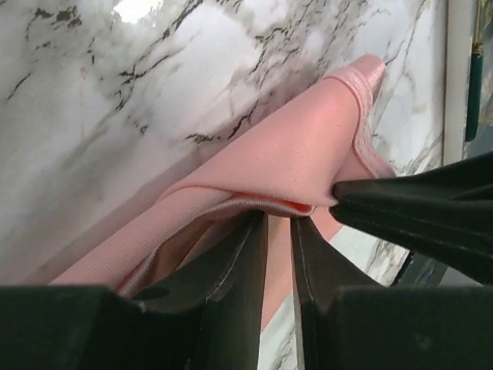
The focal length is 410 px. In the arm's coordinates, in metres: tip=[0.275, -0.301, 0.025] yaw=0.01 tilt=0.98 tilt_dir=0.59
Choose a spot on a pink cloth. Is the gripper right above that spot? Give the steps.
Pink cloth: at (281, 169)
Going straight down, the gripper lands at: (274, 214)
Error right in the image ≈ -0.013 m
Error up in the image ≈ 0.027 m
Image right, in the arm's axes = (cos(yaw), sin(yaw)) = (cos(0.01), sin(0.01)) = (1.000, 0.010)
Image up, in the arm's axes = (-sin(yaw), cos(yaw)) = (-0.010, 1.000)
Move = error right × image right + error up × image up = -0.013 × (1.000, 0.010) + 0.027 × (-0.010, 1.000) = (-0.013, 0.027) m
Target = tip + move = (0.275, -0.301) + (-0.013, 0.027) = (0.262, -0.274) m
Length of the move = √((-0.013)² + 0.027²) = 0.030 m
Lined up (within 0.02 m)? 0.030 ≥ 0.02, so no
